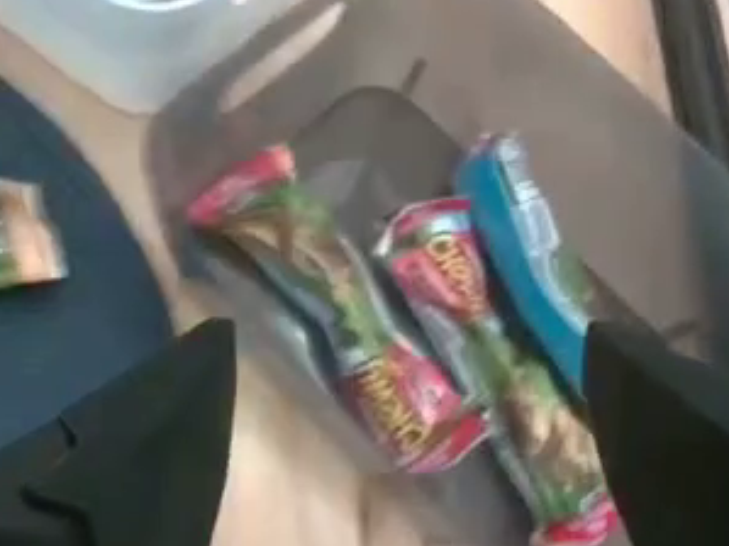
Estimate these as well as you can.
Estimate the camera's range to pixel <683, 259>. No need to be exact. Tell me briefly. The camera sees pixel <683, 259> at a depth of 0.29 m.
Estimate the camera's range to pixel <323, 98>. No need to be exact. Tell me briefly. The camera sees pixel <323, 98> at a depth of 0.30 m.
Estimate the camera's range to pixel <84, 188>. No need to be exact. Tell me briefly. The camera sees pixel <84, 188> at a depth of 0.28 m.
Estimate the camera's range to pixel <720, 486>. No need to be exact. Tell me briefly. The camera sees pixel <720, 486> at a depth of 0.08 m.
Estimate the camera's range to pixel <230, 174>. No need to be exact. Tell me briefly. The camera sees pixel <230, 174> at a depth of 0.28 m.
